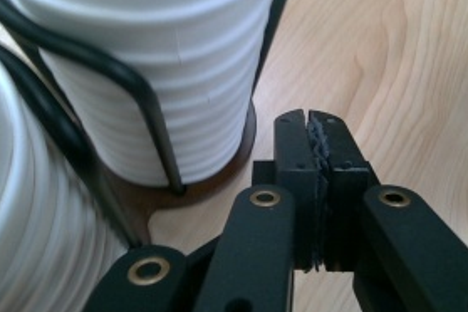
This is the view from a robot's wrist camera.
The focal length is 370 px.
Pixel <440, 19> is zero inches above the work surface.
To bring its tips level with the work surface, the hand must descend four inches.
